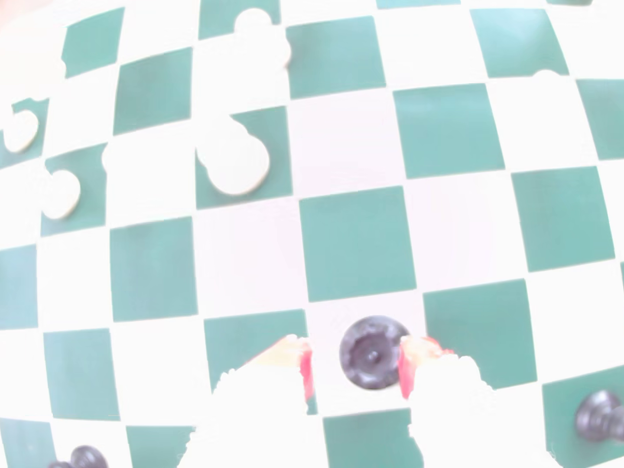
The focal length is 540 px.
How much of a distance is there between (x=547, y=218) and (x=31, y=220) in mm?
201

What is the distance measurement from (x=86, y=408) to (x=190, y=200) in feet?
0.294

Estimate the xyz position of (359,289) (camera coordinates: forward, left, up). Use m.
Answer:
(0.172, -0.015, -0.018)

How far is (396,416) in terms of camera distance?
0.163 metres

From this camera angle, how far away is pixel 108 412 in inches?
6.87

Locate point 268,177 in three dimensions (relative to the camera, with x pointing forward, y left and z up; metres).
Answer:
(0.185, 0.015, 0.020)

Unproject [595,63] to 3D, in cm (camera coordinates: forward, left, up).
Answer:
(17.8, -11.2, 7.0)

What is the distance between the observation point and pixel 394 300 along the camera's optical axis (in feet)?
0.558

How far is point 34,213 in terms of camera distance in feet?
0.642

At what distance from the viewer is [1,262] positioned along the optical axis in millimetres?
194

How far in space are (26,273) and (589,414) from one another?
0.220 m

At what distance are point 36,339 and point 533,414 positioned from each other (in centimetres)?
18.9

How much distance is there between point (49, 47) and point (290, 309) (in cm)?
17.6

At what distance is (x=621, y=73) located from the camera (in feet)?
0.578

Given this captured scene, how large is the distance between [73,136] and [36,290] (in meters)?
0.066

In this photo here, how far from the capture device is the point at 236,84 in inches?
7.64

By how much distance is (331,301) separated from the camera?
0.173m

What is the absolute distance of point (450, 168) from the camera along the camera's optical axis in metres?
0.177
